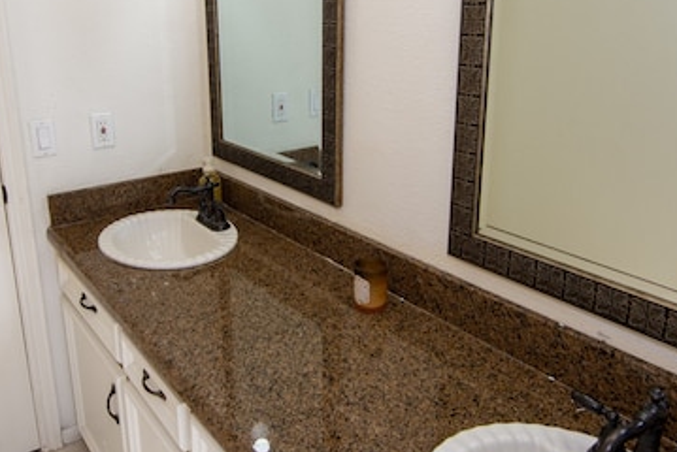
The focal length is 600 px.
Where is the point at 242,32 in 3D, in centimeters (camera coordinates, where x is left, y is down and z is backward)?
(30, -60, -180)

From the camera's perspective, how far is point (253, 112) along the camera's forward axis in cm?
184

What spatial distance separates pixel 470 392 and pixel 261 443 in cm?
39

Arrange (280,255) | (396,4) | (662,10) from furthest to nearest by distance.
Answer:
(280,255), (396,4), (662,10)

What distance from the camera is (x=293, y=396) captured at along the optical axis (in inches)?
44.1

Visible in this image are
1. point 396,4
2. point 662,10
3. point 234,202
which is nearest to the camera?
point 662,10

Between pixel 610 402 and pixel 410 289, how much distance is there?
478 mm

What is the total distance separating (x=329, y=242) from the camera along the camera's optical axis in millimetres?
1660

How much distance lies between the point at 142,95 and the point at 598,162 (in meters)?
1.46

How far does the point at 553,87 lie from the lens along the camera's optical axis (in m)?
1.09

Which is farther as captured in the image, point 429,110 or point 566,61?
point 429,110

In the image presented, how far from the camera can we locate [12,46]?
65.7 inches

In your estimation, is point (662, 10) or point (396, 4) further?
point (396, 4)

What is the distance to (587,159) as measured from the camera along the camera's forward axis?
108 centimetres

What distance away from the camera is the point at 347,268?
5.32ft

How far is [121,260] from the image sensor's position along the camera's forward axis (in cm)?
164

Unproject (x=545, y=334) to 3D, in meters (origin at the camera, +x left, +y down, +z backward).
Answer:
(-0.39, 0.20, -1.18)

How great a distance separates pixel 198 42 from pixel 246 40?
0.32 m

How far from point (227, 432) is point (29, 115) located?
4.07 ft

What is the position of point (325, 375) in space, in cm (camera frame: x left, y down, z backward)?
(3, 28, -118)

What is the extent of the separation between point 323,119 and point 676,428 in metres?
0.99

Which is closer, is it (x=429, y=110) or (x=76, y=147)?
(x=429, y=110)

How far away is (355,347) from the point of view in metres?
1.28
